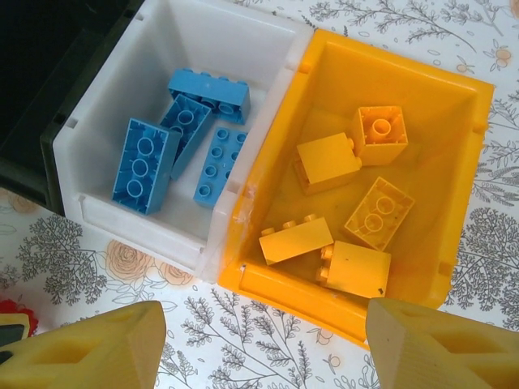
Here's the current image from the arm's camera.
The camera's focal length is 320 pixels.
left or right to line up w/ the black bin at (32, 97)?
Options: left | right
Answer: left
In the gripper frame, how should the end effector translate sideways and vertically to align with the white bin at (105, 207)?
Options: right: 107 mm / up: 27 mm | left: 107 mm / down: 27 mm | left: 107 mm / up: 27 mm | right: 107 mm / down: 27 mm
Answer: left: 107 mm / down: 27 mm
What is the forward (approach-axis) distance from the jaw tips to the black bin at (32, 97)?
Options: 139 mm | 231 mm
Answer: 231 mm
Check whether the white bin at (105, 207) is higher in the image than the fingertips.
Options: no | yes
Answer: yes
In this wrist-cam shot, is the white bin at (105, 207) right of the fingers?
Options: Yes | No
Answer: No
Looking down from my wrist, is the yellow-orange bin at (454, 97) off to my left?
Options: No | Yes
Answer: No
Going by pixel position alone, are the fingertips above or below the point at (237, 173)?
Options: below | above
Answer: below
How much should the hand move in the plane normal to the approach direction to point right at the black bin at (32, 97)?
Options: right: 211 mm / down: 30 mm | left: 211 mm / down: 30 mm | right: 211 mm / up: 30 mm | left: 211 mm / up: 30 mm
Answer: left: 211 mm / up: 30 mm
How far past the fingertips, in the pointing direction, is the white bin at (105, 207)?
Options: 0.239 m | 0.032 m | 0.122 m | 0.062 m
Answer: 0.122 m
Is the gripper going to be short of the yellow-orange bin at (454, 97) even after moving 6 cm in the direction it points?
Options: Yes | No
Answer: Yes
